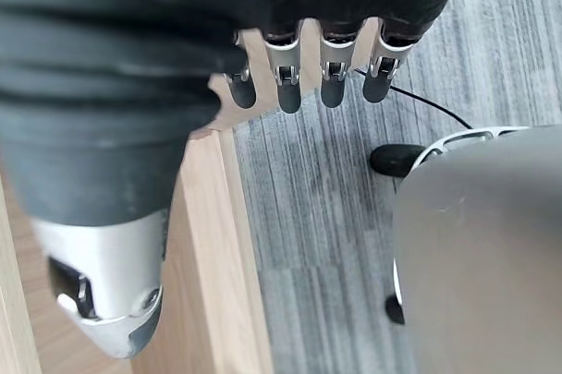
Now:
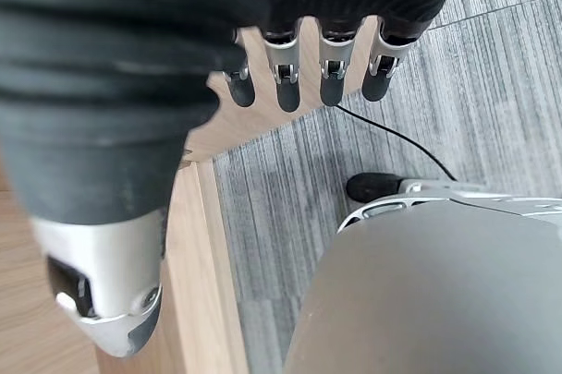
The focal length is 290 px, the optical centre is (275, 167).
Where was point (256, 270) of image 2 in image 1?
[276, 240]
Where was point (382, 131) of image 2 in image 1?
[409, 100]
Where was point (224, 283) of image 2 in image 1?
[245, 251]
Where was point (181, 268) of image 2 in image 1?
[203, 236]
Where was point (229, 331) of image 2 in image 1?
[251, 297]
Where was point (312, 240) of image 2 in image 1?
[333, 211]
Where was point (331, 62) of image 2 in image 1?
on the gripper
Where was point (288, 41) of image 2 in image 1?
on the gripper
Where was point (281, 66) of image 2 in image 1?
on the gripper
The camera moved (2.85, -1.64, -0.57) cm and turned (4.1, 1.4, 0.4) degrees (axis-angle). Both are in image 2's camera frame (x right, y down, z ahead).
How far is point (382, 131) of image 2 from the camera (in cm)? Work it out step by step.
Same point in image 1: (409, 100)
Lens distortion: small
Corrected for the turn = (409, 100) rotated by (-4.1, -1.4, -0.4) degrees = (398, 121)
Disparity in x = 398 − 382 = 16 px
Pixels from centre = 398 − 275 = 123 px
Depth = (focal length × move right − pixels from centre × move ahead) / disparity = (290 × 2.85 − 123 × (-0.57)) / 16 = (826.5 − (-70.11)) / 16 = 896.61 / 16 = 56.0 cm
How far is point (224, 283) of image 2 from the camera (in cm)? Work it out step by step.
Same point in image 1: (245, 251)
Lens distortion: small
Corrected for the turn = (245, 251) rotated by (-4.1, -1.4, -0.4) degrees = (238, 275)
Disparity in x = 238 − 224 = 14 px
Pixels from centre = 238 − 275 = -37 px
Depth = (focal length × move right − pixels from centre × move ahead) / disparity = (290 × 2.85 − (-37) × (-0.57)) / 14 = (826.5 − 21.09) / 14 = 805.41 / 14 = 57.5 cm
